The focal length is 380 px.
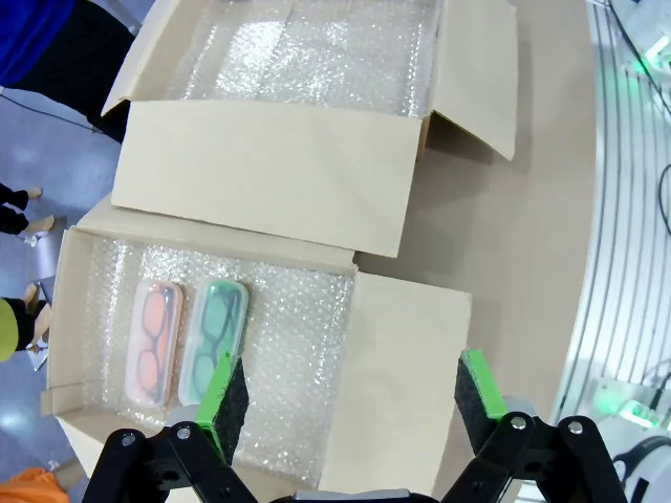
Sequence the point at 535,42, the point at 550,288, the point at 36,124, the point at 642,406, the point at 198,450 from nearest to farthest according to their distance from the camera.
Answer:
the point at 198,450, the point at 550,288, the point at 535,42, the point at 642,406, the point at 36,124

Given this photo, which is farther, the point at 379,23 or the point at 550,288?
the point at 379,23

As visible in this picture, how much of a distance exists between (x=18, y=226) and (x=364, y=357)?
5.647 feet

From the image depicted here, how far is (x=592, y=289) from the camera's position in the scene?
48.7 cm

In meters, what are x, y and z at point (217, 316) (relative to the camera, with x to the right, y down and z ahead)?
(-0.141, 0.072, 0.438)

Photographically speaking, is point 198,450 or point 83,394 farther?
point 83,394

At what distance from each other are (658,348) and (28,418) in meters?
2.48

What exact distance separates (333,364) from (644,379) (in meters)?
0.53

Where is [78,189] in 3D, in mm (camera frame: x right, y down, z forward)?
(-1200, -318, 1473)

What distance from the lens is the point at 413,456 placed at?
30.8 cm

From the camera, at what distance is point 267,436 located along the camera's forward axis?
0.41m

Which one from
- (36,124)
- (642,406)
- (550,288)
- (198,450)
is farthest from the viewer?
(36,124)

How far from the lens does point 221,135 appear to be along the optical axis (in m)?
0.38

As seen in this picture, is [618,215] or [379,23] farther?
[618,215]

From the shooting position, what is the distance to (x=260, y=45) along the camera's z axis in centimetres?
46.1

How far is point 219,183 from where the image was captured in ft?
1.32

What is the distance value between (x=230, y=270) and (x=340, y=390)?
0.711 ft

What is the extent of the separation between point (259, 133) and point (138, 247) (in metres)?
0.25

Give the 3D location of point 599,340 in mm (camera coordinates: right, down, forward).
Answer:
(406, 127, 477)

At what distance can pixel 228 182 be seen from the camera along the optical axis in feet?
1.31

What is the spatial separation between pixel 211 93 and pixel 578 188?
0.49 m

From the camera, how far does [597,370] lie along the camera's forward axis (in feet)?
1.55

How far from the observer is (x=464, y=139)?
0.42 metres
